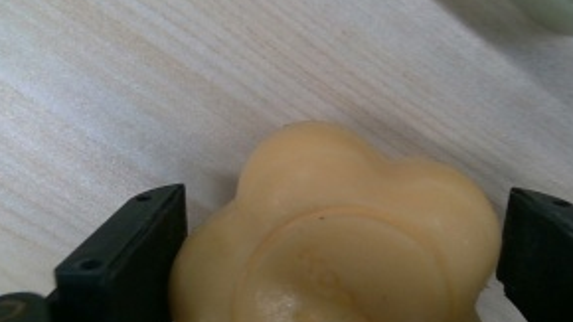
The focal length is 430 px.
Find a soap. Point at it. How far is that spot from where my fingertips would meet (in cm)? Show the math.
Where the fingertips would meet: at (335, 210), depth ≈ 11.2 cm
Soap: at (328, 273), depth ≈ 7.3 cm
Forward = object depth - fingertip depth = 7.3 - 11.2 = -3.9 cm
Right of the fingertips ≈ -0.4 cm
Down from the fingertips ≈ 0.8 cm
Straight-line distance = √(forward² + right² + down²) = √((-3.9)² + (-0.4)² + 0.8²) = 4.0 cm
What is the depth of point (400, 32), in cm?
10.1
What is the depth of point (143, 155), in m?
0.106
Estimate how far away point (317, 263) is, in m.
0.073
